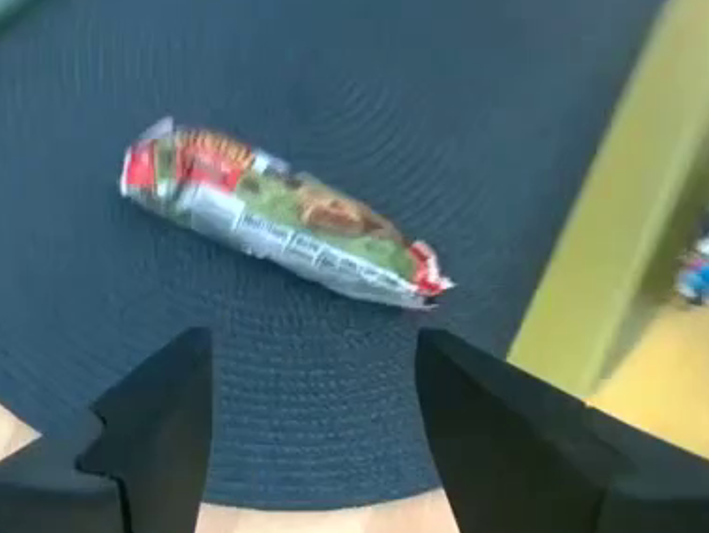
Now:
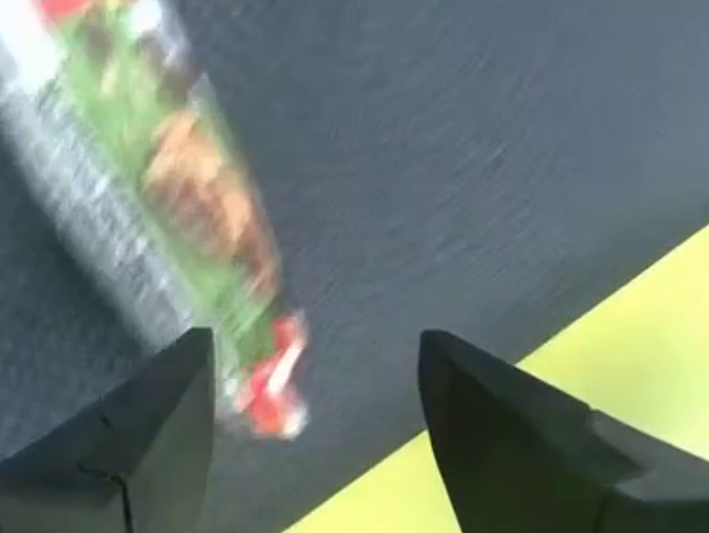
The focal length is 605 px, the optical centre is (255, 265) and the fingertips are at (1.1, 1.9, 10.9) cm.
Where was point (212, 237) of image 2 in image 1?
[348, 225]
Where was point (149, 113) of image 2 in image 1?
[287, 196]
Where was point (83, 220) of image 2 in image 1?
[290, 251]
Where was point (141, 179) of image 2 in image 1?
[302, 222]
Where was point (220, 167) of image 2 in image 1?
[333, 198]
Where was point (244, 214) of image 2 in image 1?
[357, 209]
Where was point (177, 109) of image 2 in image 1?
[297, 188]
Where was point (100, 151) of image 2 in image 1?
[280, 222]
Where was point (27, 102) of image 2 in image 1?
[242, 222]
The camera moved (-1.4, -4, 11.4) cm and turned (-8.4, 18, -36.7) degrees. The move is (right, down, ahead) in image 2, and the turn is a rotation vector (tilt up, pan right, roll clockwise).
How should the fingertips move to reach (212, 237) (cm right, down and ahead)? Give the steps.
Match in image 1: (348, 225)
Lens distortion: small
Corrected for the turn = (348, 225) rotated by (8.4, -18, 36.7) degrees = (203, 145)
Parallax in y = 145 - 237 = -92 px
Pixels from centre = 145 - 265 = -120 px
Depth = (focal length × move down - pixels from centre × move ahead) / parallax = (605 × (-4) - (-120) × 11.4) / (-92) = (-2420 - (-1368)) / (-92) = -1052 / (-92) = 11.4 cm
Right of the camera = (x - centre x) × depth / focal length = (212 - 255) × 11.4 / 605 = -0.8 cm
Down from the camera = (y - centre y) × depth / focal length = (237 - 265) × 11.4 / 605 = -0.5 cm
From the fingertips = (right, down, depth) - fingertips = (-0.8, -0.5, 11.4) - (1.1, 1.9, 10.9) = (-1.9, -2.4, 0.5) cm
Would closing now pinch that exact spot? no
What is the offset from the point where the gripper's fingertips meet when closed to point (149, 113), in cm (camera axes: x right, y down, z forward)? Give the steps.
Match in image 1: (287, 196)
Lens distortion: small
Corrected for the turn = (287, 196) rotated by (8.4, -18, 36.7) degrees = (171, 81)
Parallax in y = 81 - 113 = -32 px
Pixels from centre = 81 - 265 = -184 px
Depth = (focal length × move down - pixels from centre × move ahead) / parallax = (605 × (-4) - (-184) × 11.4) / (-32) = (-2420 - (-2097.6)) / (-32) = -322.4 / (-32) = 10.1 cm
Right of the camera = (x - centre x) × depth / focal length = (149 - 255) × 10.1 / 605 = -1.8 cm
Down from the camera = (y - centre y) × depth / focal length = (113 - 265) × 10.1 / 605 = -2.5 cm
From the fingertips = (right, down, depth) - fingertips = (-1.8, -2.5, 10.1) - (1.1, 1.9, 10.9) = (-2.9, -4.4, -0.8) cm
Would closing now pinch that exact spot? no
